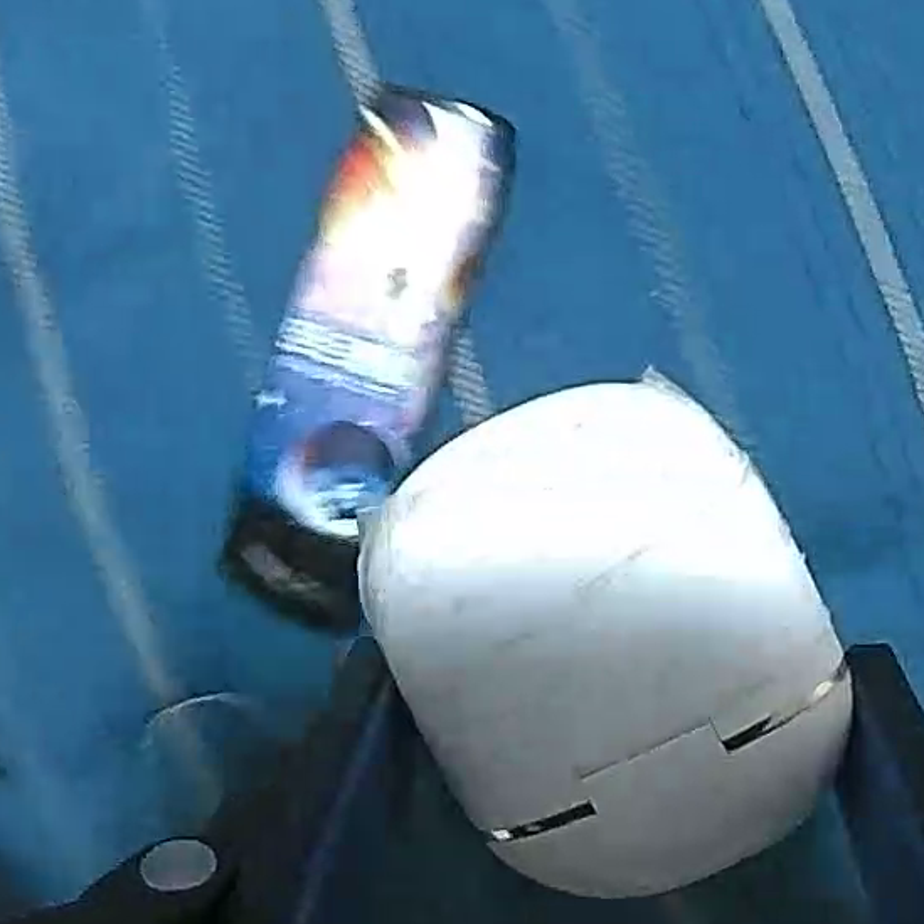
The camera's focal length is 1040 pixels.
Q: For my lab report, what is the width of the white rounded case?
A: 4.4 cm
